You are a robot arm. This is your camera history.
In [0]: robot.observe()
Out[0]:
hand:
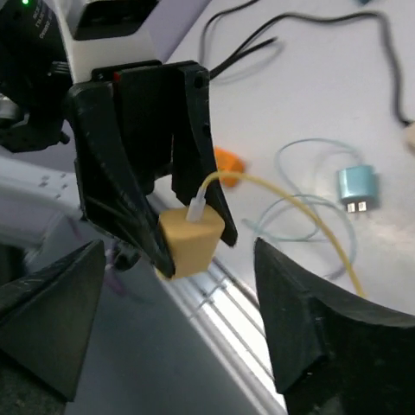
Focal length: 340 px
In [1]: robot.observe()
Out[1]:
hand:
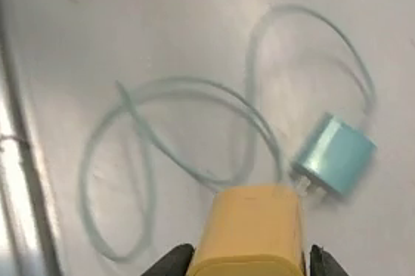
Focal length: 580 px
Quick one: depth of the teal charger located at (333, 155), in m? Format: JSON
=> {"estimate_m": 0.394}
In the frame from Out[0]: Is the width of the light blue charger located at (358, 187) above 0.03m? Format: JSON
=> {"estimate": true}
